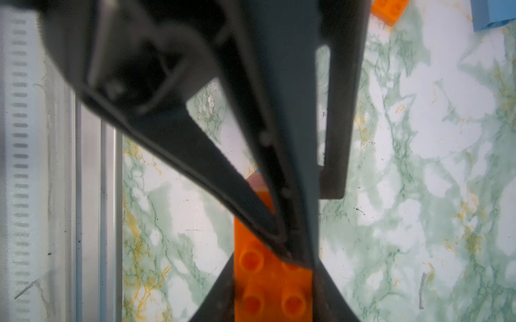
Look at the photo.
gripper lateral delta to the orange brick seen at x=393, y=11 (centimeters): 12.5 to the right
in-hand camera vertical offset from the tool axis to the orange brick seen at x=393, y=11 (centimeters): 13.2 up
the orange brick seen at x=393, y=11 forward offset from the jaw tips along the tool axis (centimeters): 17.3
